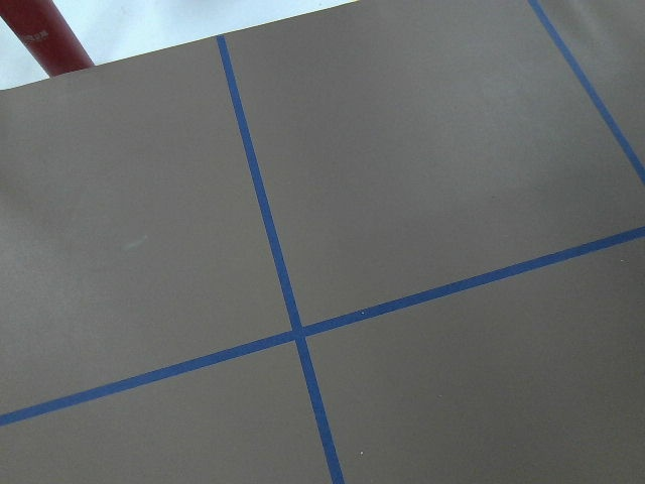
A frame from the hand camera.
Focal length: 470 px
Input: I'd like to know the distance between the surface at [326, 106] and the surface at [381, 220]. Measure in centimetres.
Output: I get 15.6 cm.
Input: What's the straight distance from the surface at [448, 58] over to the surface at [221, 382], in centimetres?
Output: approx 44.6 cm
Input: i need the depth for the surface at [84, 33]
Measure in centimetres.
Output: Approximately 71.2 cm.
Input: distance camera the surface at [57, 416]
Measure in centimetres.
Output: Somewhere near 43.2 cm.
